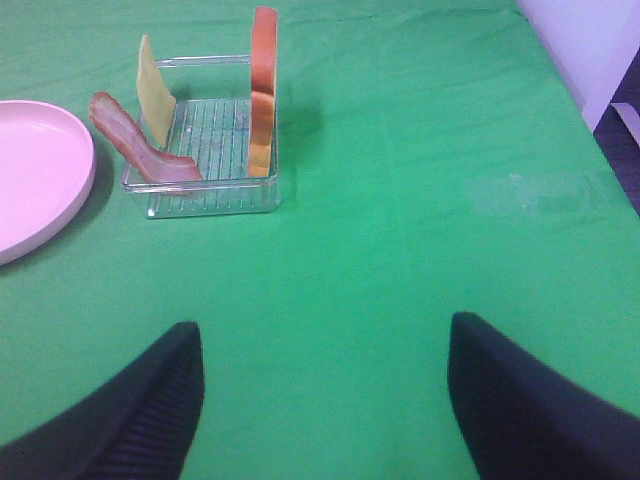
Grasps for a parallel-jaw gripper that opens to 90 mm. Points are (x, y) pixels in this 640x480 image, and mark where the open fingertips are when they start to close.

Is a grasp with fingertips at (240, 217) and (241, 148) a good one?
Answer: No

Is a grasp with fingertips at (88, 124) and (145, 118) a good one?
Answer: Yes

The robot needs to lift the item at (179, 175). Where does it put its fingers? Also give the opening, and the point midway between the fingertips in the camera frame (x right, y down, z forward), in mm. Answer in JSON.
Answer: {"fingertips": [[199, 216], [200, 150]], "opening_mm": 85, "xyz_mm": [-113, -38, 471]}

